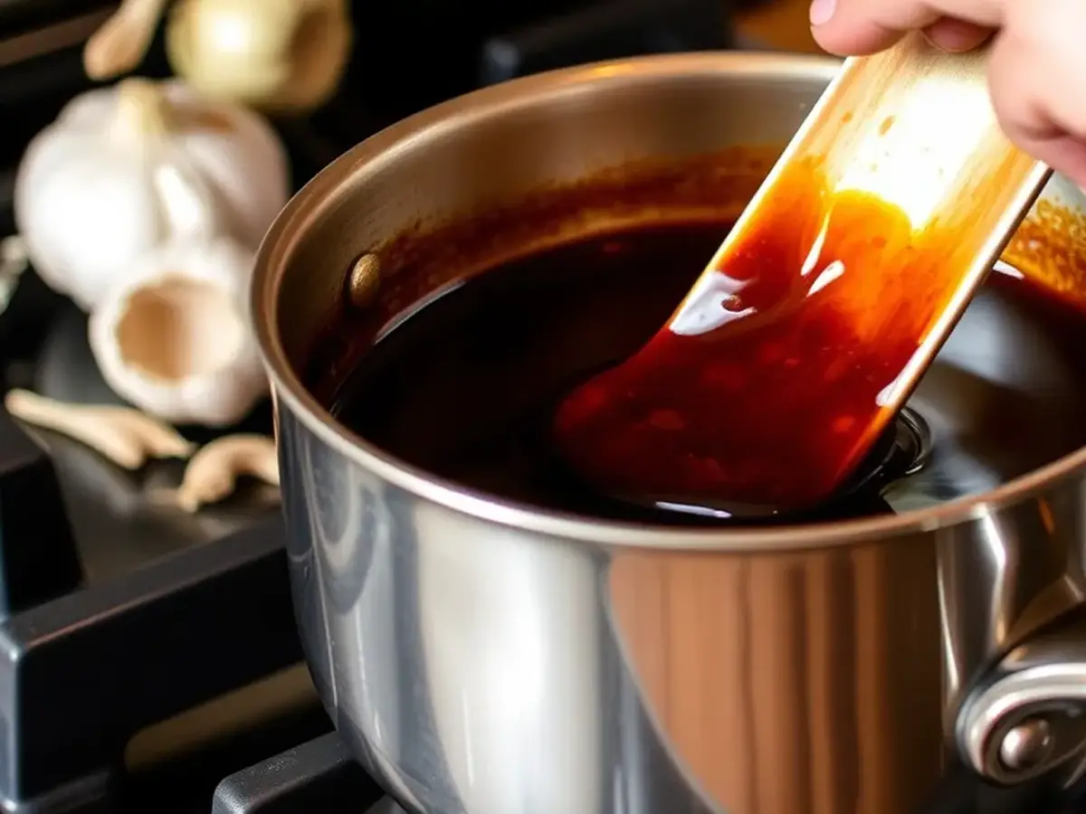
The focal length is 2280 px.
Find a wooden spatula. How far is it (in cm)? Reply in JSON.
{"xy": [815, 299], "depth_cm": 54.6}
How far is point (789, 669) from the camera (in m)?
0.427
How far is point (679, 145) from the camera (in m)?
0.594
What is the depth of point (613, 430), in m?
0.524
